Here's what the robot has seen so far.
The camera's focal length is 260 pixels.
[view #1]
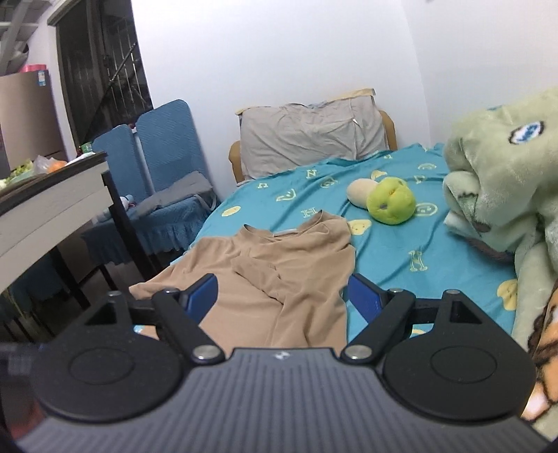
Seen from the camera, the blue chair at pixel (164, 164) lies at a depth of 1.399 m.
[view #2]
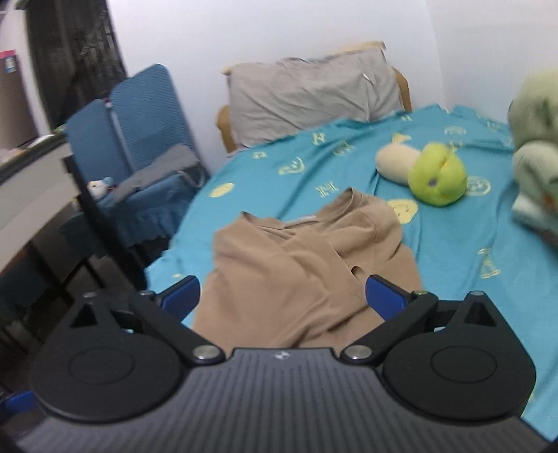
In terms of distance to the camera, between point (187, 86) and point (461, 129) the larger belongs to point (187, 86).
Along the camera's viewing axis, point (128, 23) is 0.874 m out.
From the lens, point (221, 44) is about 0.966 m away.
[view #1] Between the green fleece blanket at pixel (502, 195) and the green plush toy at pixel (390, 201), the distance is 0.325 m.
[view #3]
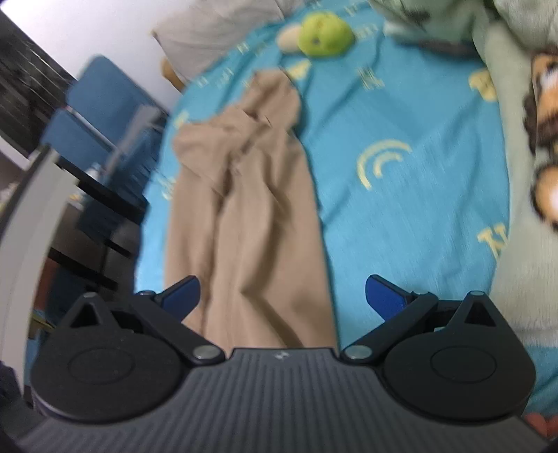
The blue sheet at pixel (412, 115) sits 0.295 m from the camera.
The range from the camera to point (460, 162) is 0.216 m.
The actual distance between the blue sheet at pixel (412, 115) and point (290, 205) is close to 0.203 m.
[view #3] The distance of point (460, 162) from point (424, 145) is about 0.043 m.
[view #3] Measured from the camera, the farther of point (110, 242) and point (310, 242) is point (110, 242).
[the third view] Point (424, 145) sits 0.238 m from the camera.
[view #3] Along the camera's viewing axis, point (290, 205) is 0.285 m out.
